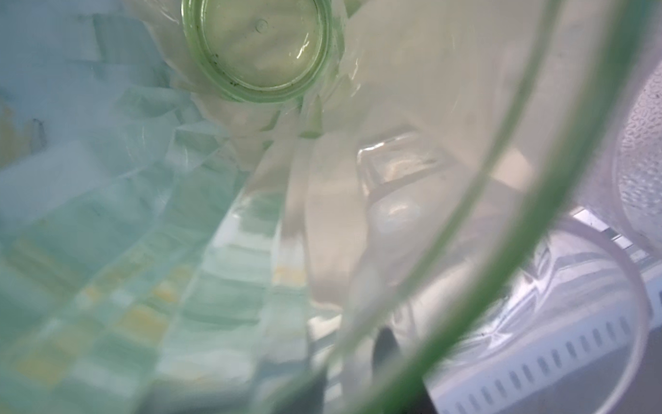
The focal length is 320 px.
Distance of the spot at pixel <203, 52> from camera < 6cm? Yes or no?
no

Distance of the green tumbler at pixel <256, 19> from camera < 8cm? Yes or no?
no

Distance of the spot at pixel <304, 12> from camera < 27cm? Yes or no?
yes

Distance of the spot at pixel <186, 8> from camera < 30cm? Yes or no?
yes

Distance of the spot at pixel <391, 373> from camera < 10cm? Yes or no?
yes

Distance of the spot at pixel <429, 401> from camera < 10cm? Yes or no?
yes

